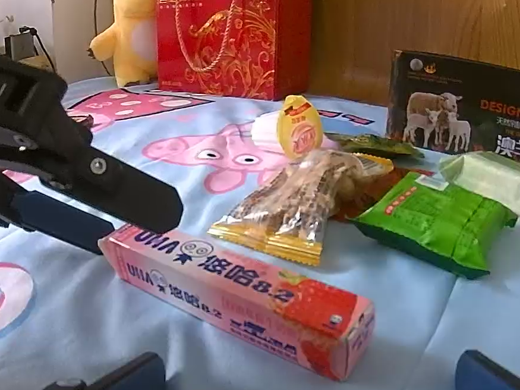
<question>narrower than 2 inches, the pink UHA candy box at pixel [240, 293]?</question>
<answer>yep</answer>
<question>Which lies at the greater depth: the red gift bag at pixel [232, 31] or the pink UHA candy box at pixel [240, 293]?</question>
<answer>the red gift bag</answer>
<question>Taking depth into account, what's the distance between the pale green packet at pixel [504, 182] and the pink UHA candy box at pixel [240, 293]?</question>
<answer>7.7 inches</answer>
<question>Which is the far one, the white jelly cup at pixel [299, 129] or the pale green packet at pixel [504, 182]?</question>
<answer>the white jelly cup</answer>
